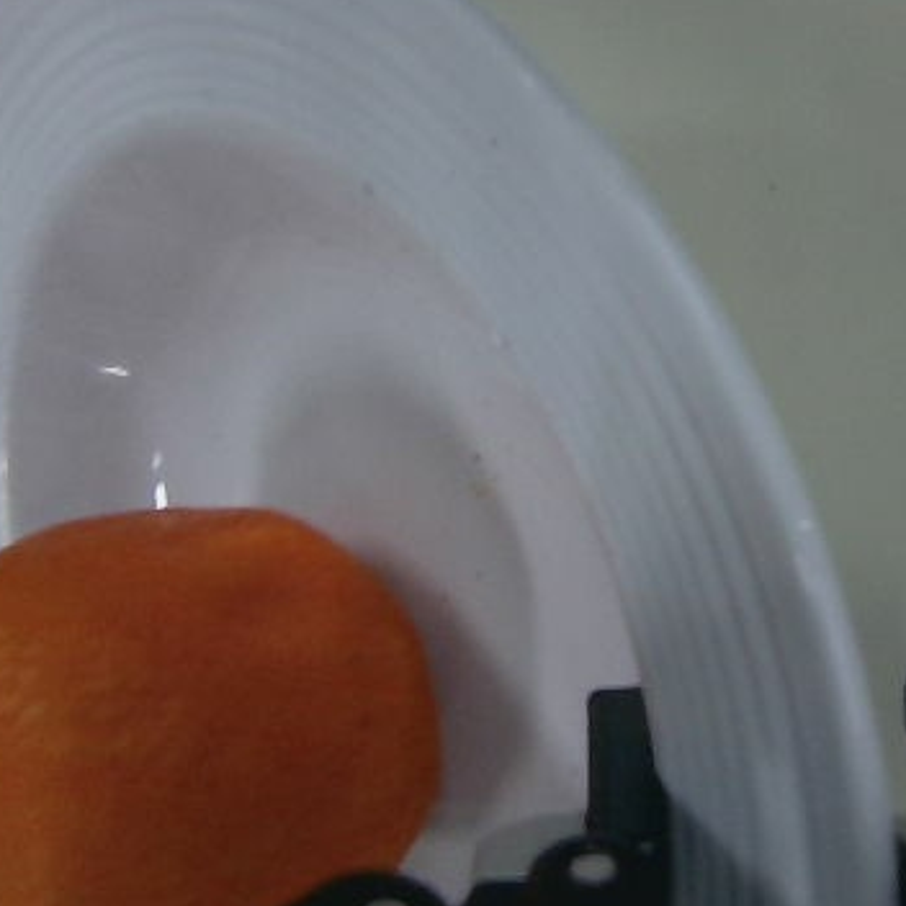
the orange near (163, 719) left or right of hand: Left.
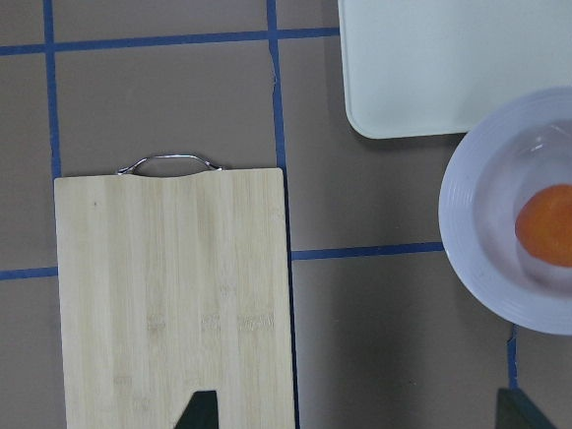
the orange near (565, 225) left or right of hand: Right.
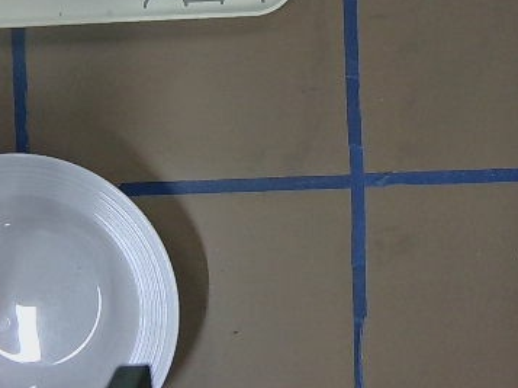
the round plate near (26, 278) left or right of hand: Left.
